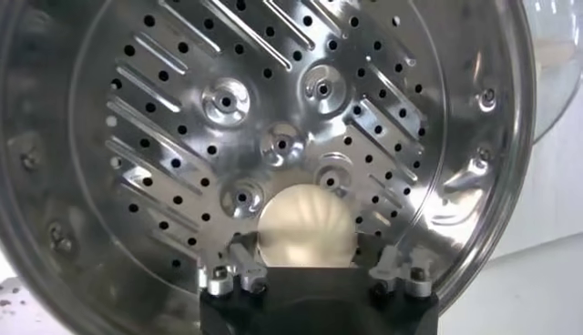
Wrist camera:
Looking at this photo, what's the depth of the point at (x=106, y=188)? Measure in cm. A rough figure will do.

Close to 20 centimetres.

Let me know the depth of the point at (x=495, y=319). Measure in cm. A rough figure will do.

Roughly 40 centimetres.

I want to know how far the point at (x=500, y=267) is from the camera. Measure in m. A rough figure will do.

Close to 0.49 metres.

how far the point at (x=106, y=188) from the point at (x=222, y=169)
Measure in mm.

Estimated: 79 millimetres.

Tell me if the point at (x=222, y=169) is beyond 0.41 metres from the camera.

No

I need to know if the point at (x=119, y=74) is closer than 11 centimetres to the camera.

No

